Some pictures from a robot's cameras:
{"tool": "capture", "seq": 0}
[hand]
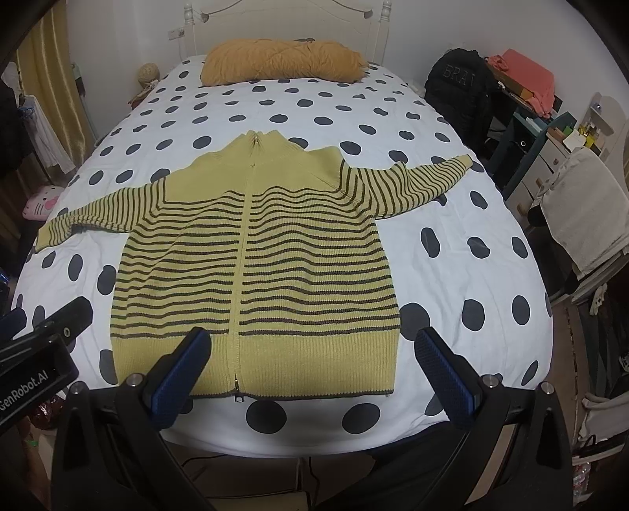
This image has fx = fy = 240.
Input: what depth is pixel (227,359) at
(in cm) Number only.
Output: 31.4
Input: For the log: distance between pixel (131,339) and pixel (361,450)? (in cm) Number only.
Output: 43.5
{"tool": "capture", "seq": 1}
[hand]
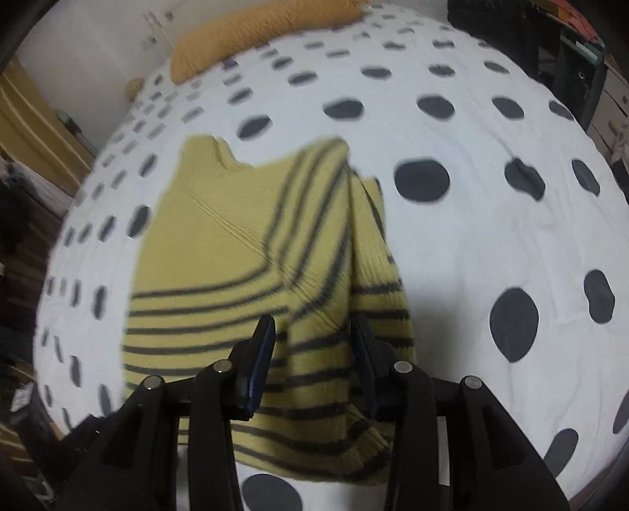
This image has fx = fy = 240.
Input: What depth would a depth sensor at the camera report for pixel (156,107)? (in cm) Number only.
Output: 69.6
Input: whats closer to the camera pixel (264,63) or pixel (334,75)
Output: pixel (334,75)
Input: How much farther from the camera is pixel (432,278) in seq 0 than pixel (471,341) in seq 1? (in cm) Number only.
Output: 24.6
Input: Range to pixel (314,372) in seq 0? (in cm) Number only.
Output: 31.7
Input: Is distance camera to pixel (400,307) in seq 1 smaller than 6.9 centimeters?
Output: Nope
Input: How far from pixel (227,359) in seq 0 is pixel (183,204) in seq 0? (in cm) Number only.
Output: 34.0
